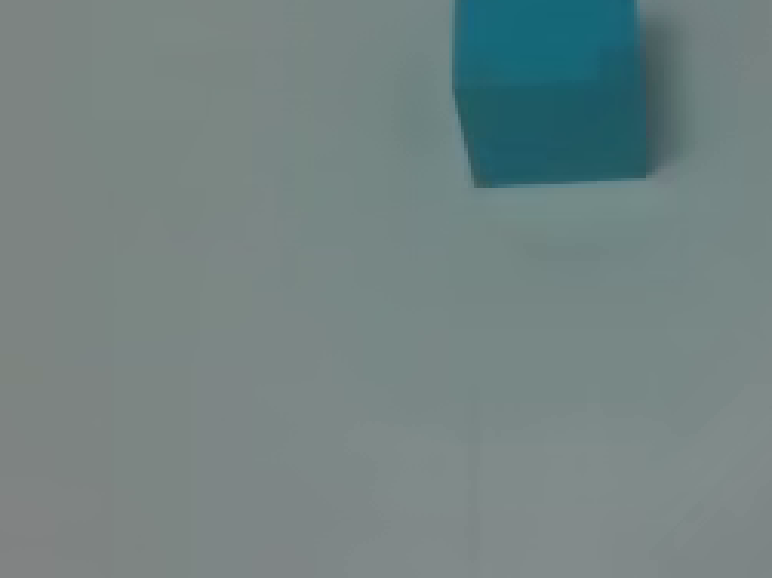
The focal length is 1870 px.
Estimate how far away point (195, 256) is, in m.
0.398
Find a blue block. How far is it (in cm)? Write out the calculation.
Location: (549, 23)
Edge pixels: (452, 68), (639, 55)
Size in the image = sqrt((639 - 452)**2 + (68 - 55)**2) = 187 px
Real size ~ 3.8 cm
Distance = focal length * real size / size in the image = 1870 * 3.8 / 187 = 38.0 cm
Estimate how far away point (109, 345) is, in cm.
38.6
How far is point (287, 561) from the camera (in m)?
0.355
